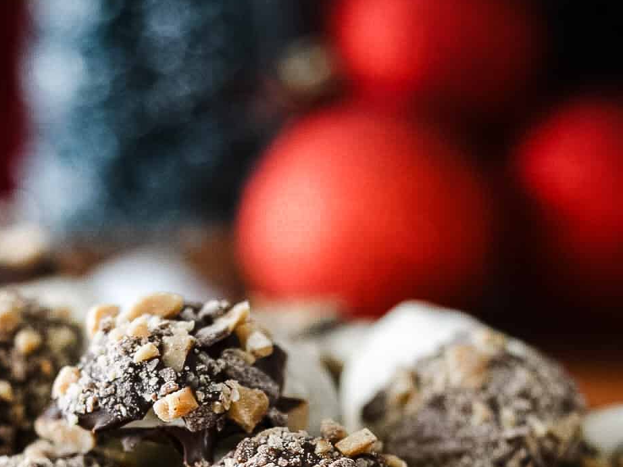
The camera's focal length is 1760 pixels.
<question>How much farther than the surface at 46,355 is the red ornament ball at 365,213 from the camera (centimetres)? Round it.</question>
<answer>16</answer>
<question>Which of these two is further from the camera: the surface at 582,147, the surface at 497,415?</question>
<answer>surface at 582,147</answer>
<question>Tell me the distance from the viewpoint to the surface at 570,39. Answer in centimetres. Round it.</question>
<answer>50</answer>
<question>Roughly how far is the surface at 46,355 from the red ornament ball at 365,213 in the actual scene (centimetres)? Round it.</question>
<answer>17</answer>
